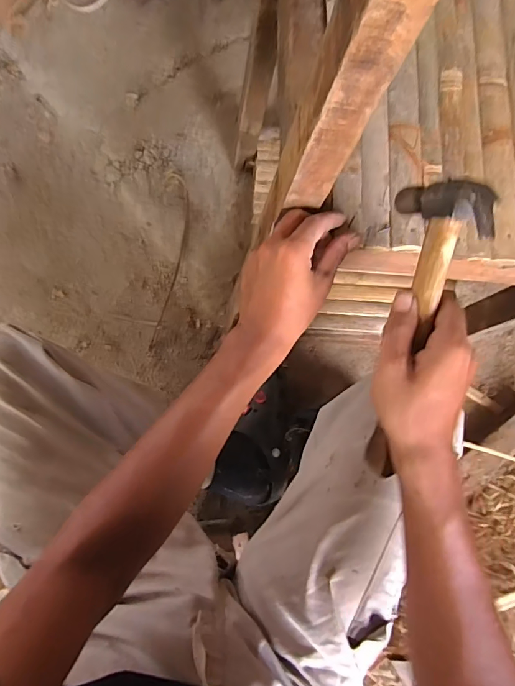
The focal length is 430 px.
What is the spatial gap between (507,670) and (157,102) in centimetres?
102.5

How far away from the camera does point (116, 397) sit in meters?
0.59

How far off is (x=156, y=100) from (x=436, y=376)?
0.86 metres

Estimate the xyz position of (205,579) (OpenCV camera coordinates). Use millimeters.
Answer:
(-59, 262, 447)

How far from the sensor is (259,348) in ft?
1.21

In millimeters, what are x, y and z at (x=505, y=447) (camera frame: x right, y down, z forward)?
(441, 193, 783)

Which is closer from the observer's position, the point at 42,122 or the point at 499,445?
the point at 499,445

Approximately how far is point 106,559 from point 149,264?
2.096ft

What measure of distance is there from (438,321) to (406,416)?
7.8 centimetres

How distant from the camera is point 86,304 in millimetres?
820

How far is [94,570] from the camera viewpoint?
0.962 feet

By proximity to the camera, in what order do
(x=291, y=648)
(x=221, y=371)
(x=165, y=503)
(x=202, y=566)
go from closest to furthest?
1. (x=165, y=503)
2. (x=221, y=371)
3. (x=291, y=648)
4. (x=202, y=566)

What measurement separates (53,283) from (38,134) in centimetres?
31.9

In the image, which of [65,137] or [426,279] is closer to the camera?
[426,279]

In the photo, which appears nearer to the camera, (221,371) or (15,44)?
(221,371)

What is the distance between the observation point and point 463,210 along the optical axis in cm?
30.8

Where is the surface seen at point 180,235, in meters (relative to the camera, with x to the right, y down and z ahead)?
(-0.156, -0.207, 0.845)

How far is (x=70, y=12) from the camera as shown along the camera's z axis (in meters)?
0.90

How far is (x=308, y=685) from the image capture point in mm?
403

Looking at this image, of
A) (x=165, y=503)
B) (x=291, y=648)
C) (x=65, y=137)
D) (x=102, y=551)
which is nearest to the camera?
(x=102, y=551)

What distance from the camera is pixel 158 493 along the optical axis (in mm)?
331

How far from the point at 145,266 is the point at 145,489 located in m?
0.60

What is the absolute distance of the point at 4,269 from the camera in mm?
805
